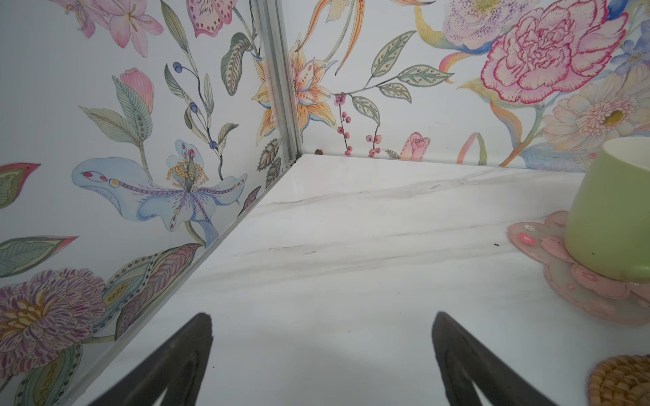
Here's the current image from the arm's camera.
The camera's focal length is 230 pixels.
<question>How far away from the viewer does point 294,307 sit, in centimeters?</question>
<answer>About 22.2cm.</answer>
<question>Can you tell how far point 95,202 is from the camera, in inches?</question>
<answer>About 9.2in.</answer>
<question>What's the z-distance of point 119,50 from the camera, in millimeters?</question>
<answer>About 238mm.</answer>
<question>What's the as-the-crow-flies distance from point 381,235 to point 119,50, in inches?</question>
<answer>About 13.7in.</answer>
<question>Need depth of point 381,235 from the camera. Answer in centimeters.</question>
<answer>About 28.9cm.</answer>
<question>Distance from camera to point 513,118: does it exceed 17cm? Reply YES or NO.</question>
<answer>YES.</answer>
